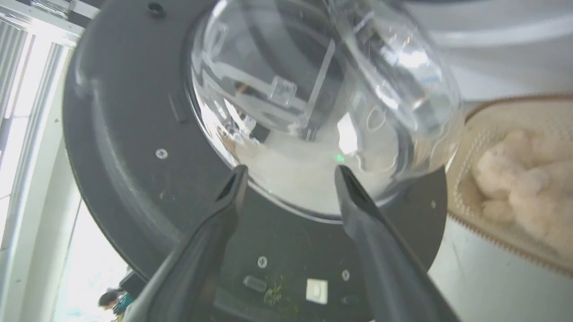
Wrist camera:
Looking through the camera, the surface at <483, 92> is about 14.7 inches away.
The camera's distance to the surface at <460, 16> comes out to 11.9 inches.
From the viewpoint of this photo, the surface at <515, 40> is 10.6 inches away.
